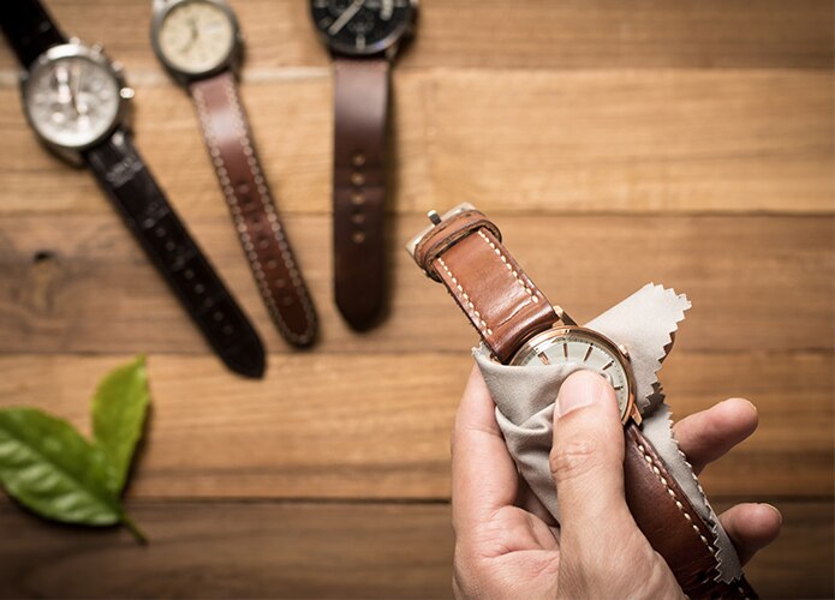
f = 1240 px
(1) Along the viewing direction, how far away is the brown leather strap located at (254, 208)?
Solution: about 21.7 inches
(2) Width of the rose gold watch case located at (596, 337) please.
Solution: about 1.4 inches
(3) Which is nearest the camera out of the black leather strap located at (174, 252) and the beige cloth located at (546, 382)?
Solution: the beige cloth
(4) how long the brown leather strap located at (254, 208) in real life
Solution: about 5.0 inches
(5) What gripper opening do I need for the brown leather strap located at (254, 208)?
Solution: about 0.7 inches
(6) Width of the black leather strap located at (174, 252) please.
Solution: about 0.8 inches
